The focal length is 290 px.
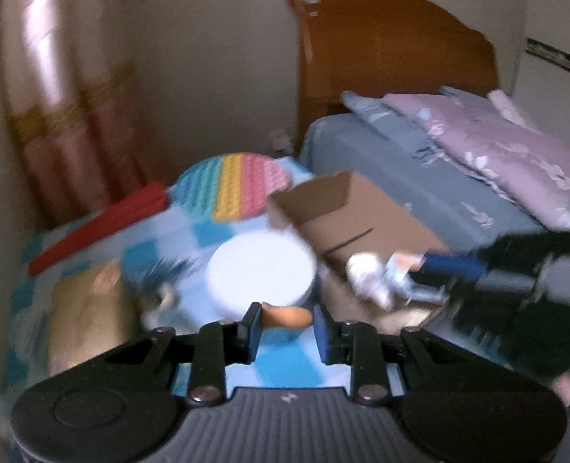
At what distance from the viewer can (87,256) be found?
348 mm

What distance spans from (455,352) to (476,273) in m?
0.131

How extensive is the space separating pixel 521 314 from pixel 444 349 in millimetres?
81

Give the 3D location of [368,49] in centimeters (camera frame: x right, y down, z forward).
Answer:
(34.8, -77.4, 99.1)

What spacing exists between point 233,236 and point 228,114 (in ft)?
2.852

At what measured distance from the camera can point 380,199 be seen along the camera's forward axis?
0.344m

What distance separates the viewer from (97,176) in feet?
1.504

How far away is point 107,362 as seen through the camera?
6.4 cm

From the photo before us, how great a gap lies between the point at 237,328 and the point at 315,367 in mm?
174

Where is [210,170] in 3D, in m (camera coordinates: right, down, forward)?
(-0.135, -0.110, 0.495)

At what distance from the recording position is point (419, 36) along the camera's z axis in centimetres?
105.7

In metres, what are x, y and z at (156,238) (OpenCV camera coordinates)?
(-0.183, 0.009, 0.379)

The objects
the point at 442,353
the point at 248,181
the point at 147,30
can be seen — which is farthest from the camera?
the point at 147,30

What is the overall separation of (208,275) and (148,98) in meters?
0.953

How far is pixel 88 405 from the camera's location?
44 millimetres

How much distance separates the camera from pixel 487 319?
11.4 centimetres

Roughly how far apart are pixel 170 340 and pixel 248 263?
0.540 feet

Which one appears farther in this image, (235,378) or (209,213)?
(209,213)

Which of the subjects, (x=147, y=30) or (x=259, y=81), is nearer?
(x=147, y=30)

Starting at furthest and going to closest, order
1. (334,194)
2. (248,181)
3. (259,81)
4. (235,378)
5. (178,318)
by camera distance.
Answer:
(259,81) → (248,181) → (334,194) → (178,318) → (235,378)

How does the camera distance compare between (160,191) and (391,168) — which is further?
(391,168)

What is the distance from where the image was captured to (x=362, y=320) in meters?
0.217

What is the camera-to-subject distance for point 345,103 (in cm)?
104.5
